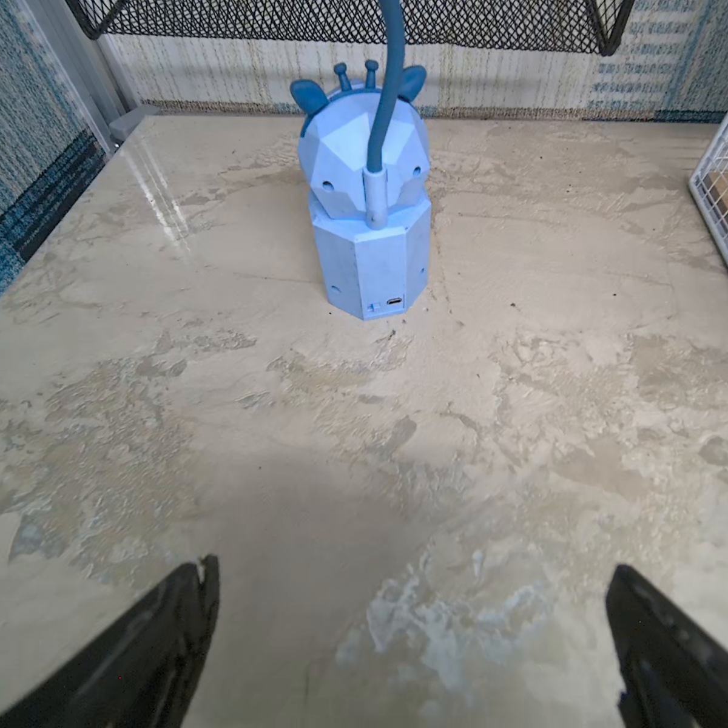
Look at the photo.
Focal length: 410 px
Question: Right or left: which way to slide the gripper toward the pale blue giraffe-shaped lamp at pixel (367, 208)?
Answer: left

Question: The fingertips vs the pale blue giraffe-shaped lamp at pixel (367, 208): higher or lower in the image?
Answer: lower

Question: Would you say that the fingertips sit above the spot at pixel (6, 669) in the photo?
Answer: yes

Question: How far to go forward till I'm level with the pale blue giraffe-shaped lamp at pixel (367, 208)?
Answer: 136 millimeters

